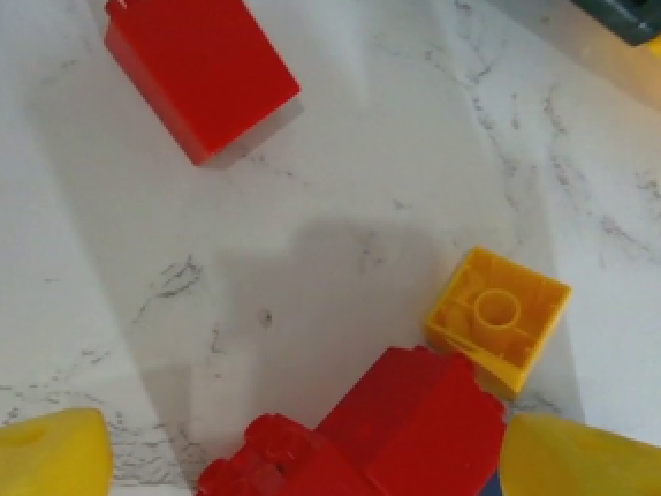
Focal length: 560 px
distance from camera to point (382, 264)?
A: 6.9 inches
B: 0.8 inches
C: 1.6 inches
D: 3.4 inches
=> A
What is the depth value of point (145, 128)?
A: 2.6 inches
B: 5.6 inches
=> B
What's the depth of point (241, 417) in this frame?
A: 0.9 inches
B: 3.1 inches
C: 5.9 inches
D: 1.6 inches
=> C
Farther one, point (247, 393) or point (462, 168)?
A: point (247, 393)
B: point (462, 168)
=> B
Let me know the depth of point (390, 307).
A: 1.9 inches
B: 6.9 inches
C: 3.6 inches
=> B
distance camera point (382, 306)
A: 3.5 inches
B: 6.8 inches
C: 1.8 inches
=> B
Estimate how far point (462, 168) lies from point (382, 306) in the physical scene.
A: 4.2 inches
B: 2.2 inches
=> B
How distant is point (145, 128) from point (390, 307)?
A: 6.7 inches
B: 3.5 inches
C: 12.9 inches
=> B
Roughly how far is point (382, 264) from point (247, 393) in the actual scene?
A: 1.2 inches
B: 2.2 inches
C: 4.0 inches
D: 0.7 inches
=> B
